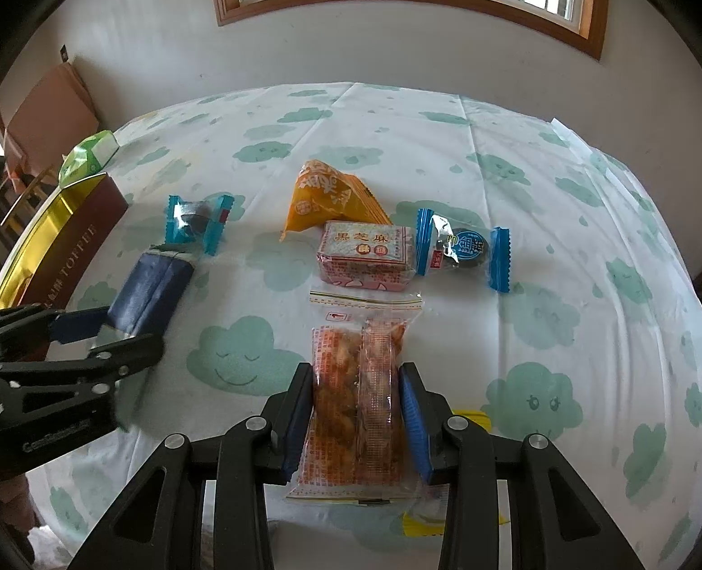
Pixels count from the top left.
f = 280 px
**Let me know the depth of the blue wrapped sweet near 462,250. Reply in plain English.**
Looks like 0.147 metres.

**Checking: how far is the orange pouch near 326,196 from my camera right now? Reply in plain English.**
Around 0.162 metres.

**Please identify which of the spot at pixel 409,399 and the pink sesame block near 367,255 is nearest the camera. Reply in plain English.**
The nearer one is the spot at pixel 409,399.

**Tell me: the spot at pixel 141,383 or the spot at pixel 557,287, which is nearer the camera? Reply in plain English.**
The spot at pixel 141,383, I think.

